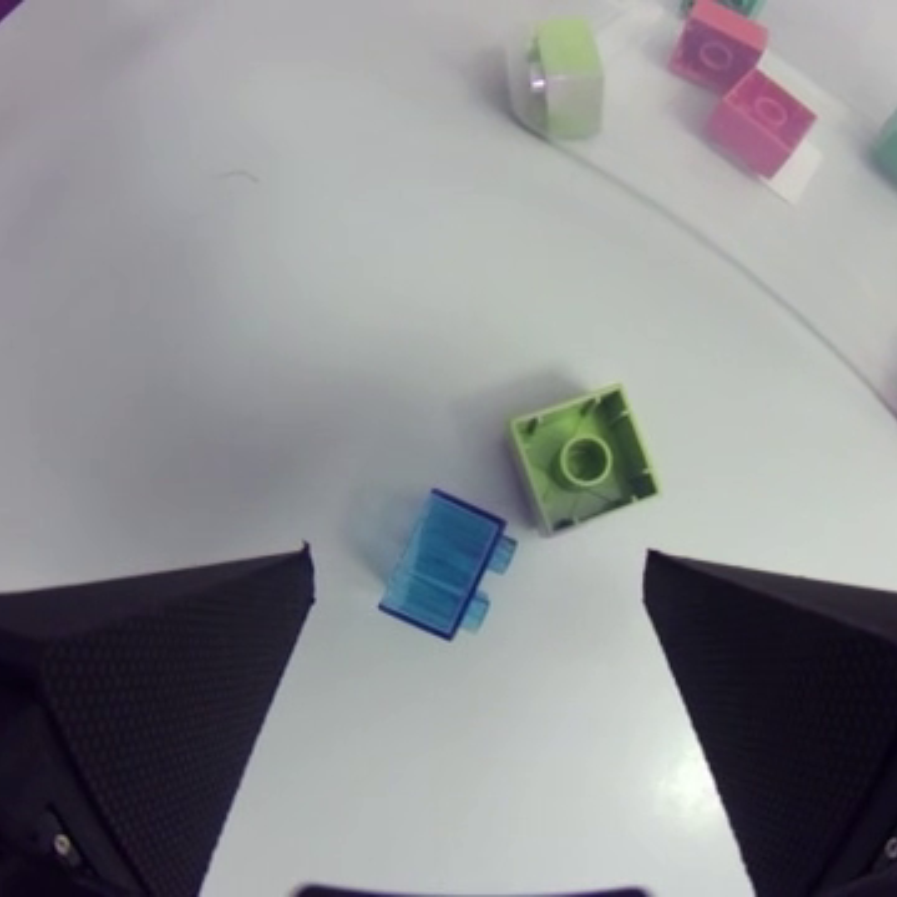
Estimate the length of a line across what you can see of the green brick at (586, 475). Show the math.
Actual size ≈ 3.1 cm
Edges: (561, 405), (601, 515)
Size in pixels = sqrt((601 - 561)^2 + (515 - 405)^2) = 117 px
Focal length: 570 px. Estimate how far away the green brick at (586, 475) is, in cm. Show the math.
Distance = focal length * actual size / size in pixels = 570 * 3.1 / 117 = 15.1 cm
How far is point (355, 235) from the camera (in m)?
0.177
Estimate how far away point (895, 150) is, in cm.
17.4
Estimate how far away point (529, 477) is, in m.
0.139
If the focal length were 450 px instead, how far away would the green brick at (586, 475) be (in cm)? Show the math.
Distance = focal length * actual size / size in pixels = 450 * 3.1 / 117 = 11.9 cm
